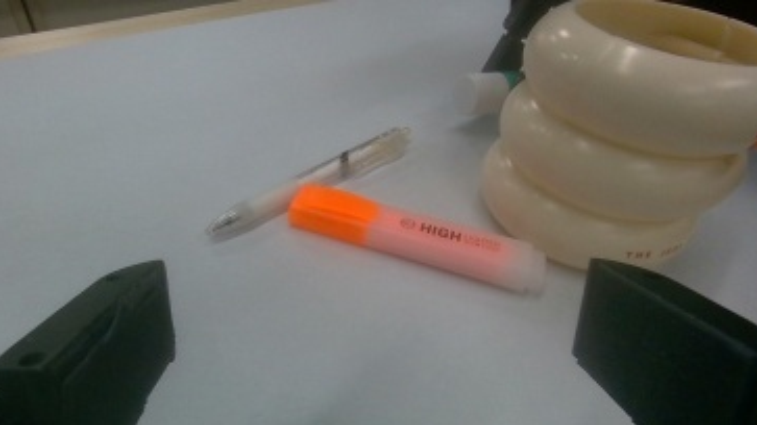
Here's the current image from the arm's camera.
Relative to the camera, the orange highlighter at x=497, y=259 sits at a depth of 20.1 cm.
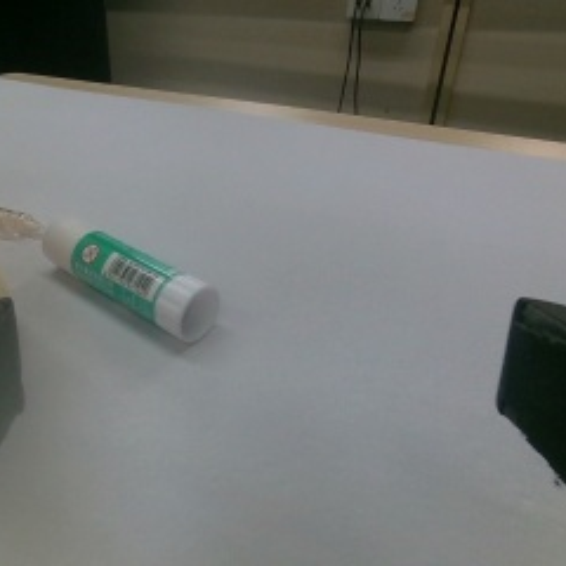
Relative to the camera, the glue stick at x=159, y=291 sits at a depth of 20.5 cm.
